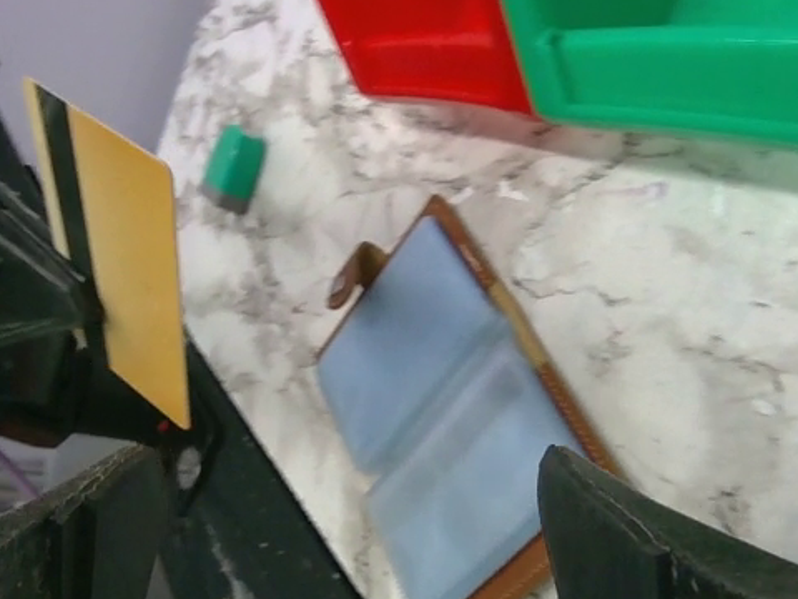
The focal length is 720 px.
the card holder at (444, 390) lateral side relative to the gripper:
right
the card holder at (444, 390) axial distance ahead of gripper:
86 mm
